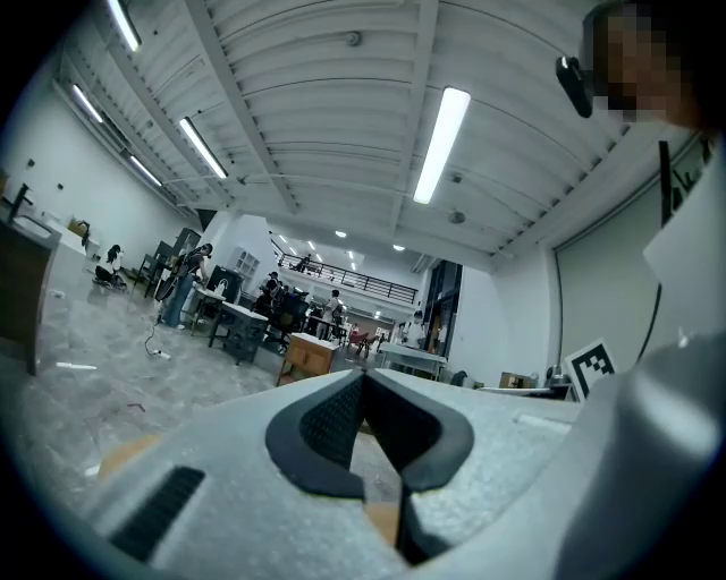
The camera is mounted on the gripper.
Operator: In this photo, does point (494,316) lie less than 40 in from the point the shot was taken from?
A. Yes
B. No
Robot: B.
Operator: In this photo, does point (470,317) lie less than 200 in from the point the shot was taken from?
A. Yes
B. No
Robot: A.
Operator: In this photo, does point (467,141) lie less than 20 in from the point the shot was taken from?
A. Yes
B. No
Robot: B.
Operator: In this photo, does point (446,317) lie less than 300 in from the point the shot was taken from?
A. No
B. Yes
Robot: B.
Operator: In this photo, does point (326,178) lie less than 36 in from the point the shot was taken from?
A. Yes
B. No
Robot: B.
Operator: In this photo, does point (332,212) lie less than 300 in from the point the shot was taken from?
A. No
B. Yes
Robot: B.
